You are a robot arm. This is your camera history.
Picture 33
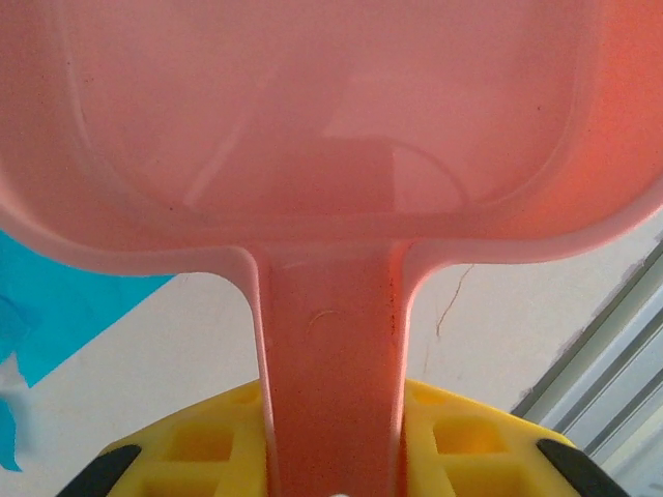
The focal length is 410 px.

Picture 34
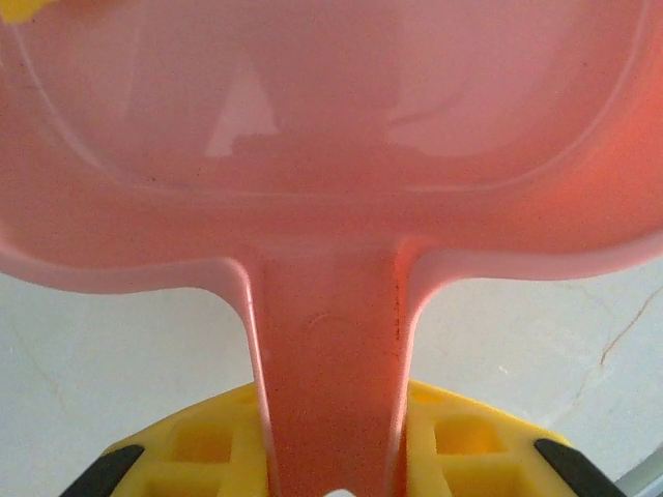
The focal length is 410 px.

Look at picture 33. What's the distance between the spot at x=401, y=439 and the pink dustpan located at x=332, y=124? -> 69 mm
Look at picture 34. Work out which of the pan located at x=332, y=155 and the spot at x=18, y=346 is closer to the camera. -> The pan located at x=332, y=155
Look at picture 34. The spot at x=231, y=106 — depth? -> 88 mm
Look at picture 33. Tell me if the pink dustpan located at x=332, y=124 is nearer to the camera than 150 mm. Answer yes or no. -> Yes
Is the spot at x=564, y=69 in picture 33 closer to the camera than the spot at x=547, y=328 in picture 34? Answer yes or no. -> Yes
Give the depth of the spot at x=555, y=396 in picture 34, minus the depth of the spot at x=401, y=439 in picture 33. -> 74 mm
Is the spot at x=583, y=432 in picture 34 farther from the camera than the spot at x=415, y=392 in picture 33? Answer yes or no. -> Yes
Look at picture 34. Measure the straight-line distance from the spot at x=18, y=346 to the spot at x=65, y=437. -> 39 mm
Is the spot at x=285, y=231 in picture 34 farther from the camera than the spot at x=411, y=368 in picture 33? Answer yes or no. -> No
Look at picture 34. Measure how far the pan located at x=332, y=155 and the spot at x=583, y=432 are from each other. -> 153 mm
